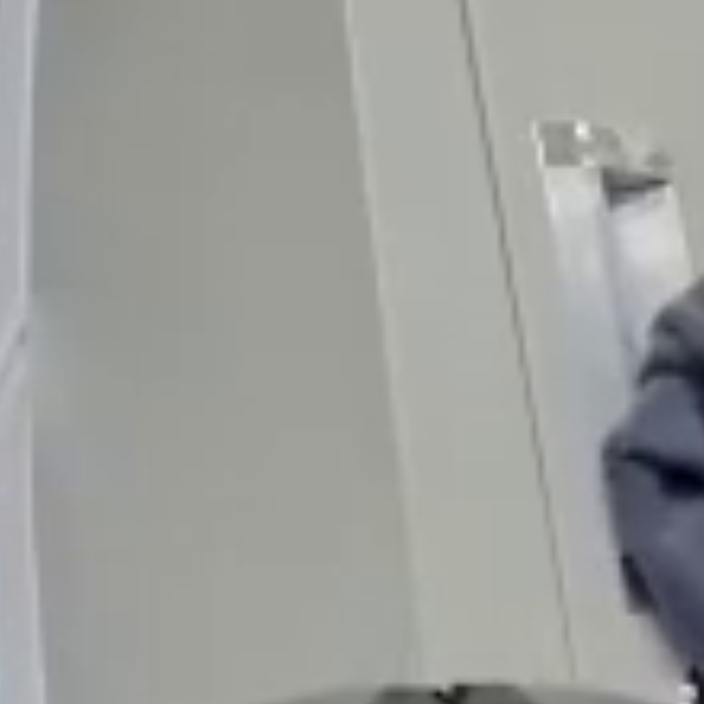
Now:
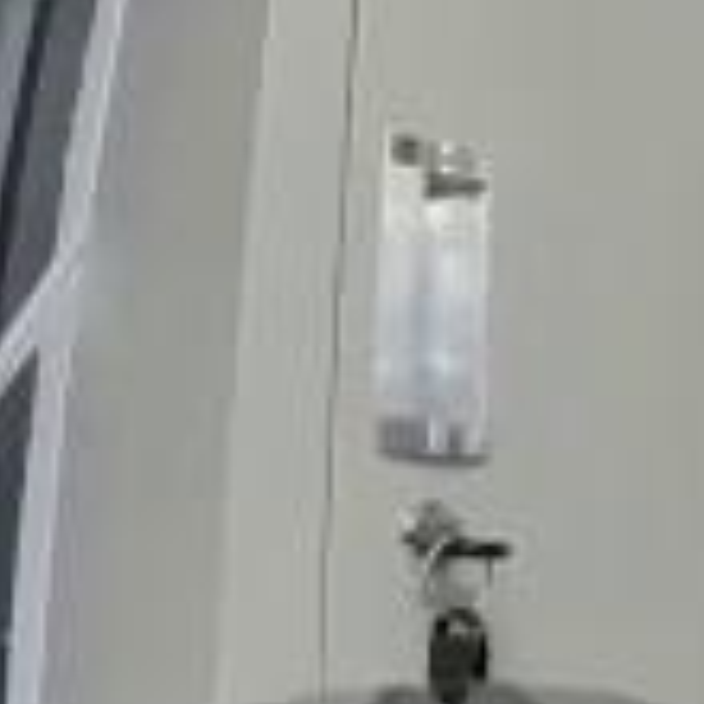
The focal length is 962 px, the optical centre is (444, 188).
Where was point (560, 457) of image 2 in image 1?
out of view
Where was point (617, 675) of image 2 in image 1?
out of view
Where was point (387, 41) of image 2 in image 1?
out of view
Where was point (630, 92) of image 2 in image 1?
out of view
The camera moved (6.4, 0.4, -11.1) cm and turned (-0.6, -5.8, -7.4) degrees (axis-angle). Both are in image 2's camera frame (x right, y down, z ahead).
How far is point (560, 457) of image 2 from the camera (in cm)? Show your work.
In image 1: out of view, so can't triangulate
Estimated depth ≈ 32.3 cm
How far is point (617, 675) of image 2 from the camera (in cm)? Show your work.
In image 1: out of view, so can't triangulate
Estimated depth ≈ 30.8 cm
